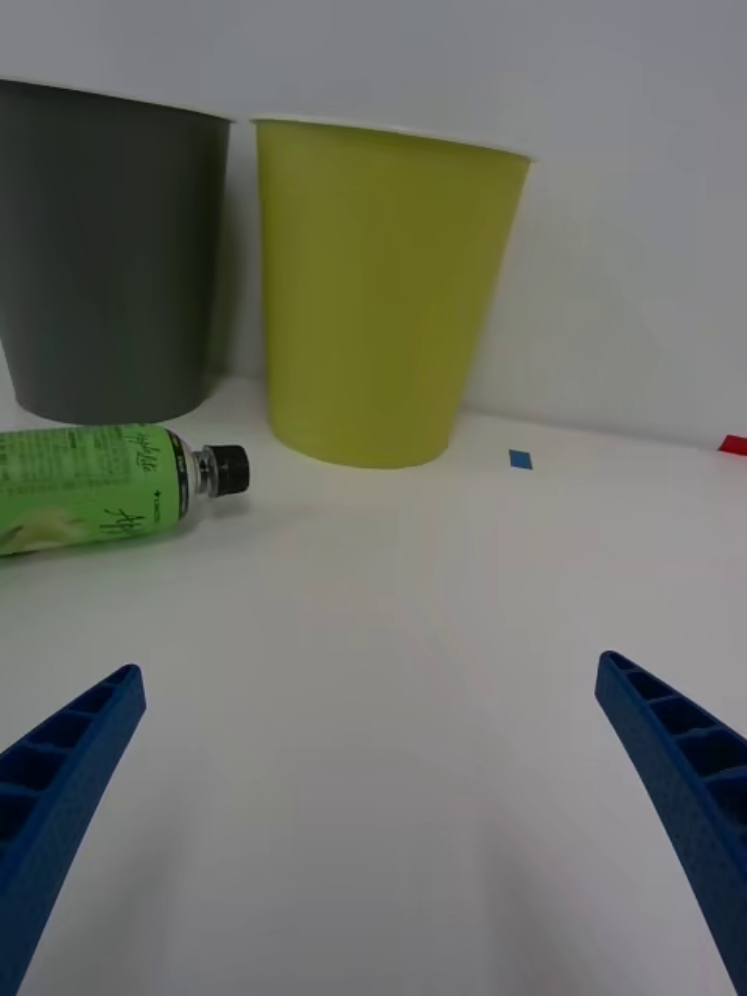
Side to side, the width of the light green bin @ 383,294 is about 172 millimetres.
